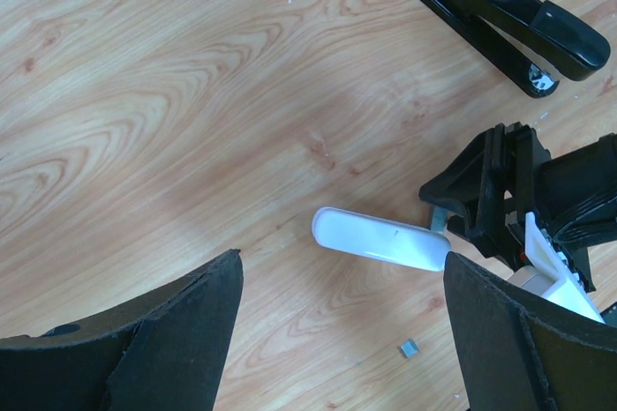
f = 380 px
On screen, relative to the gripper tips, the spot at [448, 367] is lower.
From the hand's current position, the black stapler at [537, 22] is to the right.
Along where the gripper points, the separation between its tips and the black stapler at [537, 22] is 0.199 m.
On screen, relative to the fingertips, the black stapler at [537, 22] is higher.
